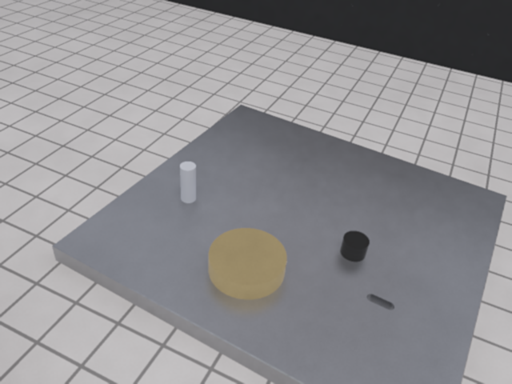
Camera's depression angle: 39°
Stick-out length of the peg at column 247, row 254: 1.1 cm
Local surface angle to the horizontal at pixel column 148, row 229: 0°
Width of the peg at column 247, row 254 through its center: 4.1 cm
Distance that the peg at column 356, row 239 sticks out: 1.0 cm
